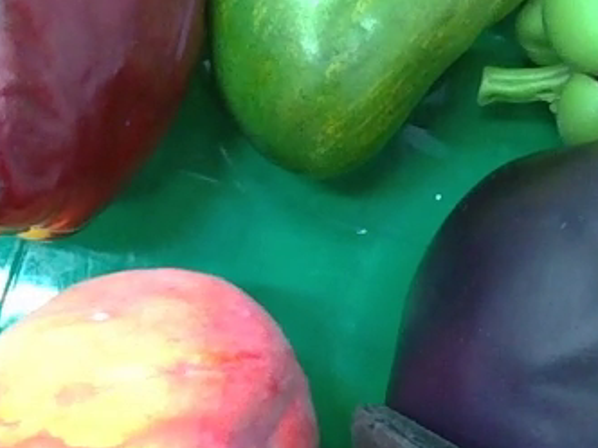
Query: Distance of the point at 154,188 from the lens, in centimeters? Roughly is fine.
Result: Approx. 19 cm
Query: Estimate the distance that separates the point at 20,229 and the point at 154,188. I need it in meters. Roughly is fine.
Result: Approx. 0.06 m
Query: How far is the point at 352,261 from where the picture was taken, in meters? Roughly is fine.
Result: Approx. 0.20 m
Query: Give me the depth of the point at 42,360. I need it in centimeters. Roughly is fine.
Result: Approx. 12 cm
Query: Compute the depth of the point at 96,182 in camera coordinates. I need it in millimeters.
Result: Approx. 141 mm
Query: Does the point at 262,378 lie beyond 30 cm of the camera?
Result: No
